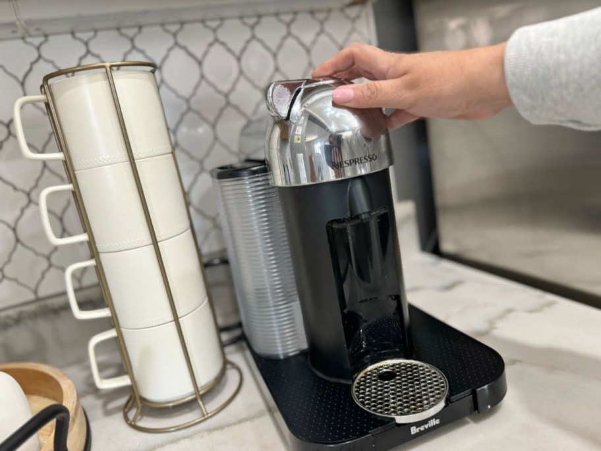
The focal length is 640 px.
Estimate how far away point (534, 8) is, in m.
0.72
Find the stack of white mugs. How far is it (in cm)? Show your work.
Pixel: (133, 231)
Endpoints: (91, 72), (180, 397)
Span in pixels = √((180 − 91)² + (397 − 72)²) = 337 px
Actual span ≈ 32.0 cm
Depth = focal length × actual span / span in pixels = 640 × 32.0 / 337 = 60.8 cm
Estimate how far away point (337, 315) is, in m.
0.59
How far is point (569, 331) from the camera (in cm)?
68.6
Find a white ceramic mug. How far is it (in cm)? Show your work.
Pixel: (102, 118)
Endpoints: (15, 122), (164, 115)
Span in pixels = √((164 − 15)² + (122 − 115)²) = 149 px
Actual span ≈ 13.5 cm
Depth = focal length × actual span / span in pixels = 640 × 13.5 / 149 = 58.0 cm
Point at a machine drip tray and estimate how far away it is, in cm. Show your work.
Pixel: (400, 390)
Endpoints: (352, 388), (448, 392)
Span in pixels = √((448 − 352)² + (392 − 388)²) = 96 px
Actual span ≈ 8.7 cm
Depth = focal length × actual span / span in pixels = 640 × 8.7 / 96 = 58.0 cm
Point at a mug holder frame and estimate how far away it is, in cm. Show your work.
Pixel: (106, 293)
Endpoints: (80, 66), (188, 425)
Span in pixels = √((188 − 80)² + (425 − 66)²) = 375 px
Actual span ≈ 36.2 cm
Depth = focal length × actual span / span in pixels = 640 × 36.2 / 375 = 61.8 cm
